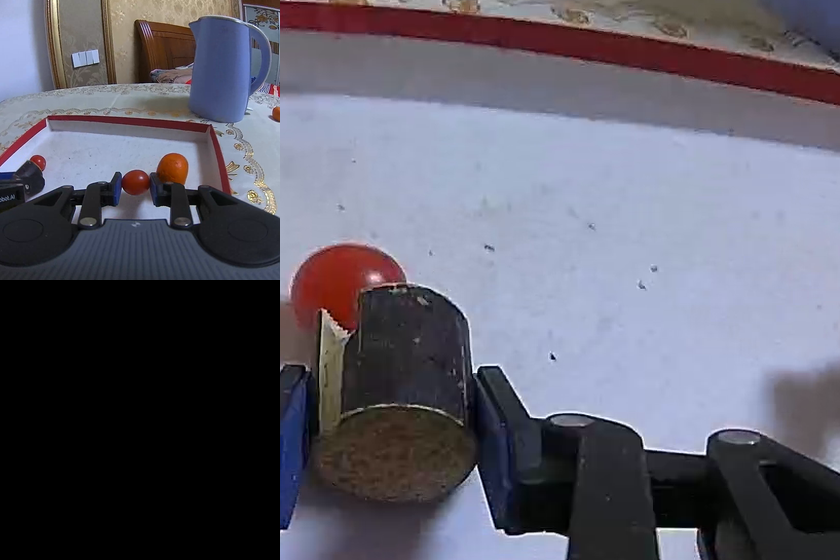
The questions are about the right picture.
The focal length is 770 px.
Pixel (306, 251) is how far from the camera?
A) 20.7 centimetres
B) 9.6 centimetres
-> A
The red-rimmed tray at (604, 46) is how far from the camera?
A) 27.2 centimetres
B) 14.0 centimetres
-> A
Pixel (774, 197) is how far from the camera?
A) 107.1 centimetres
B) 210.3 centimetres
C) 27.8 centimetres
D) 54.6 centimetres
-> C
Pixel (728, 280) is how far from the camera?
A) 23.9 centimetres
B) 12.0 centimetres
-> A
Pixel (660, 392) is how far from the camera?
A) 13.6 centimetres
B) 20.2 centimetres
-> B
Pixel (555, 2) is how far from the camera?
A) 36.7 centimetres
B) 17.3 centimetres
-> A
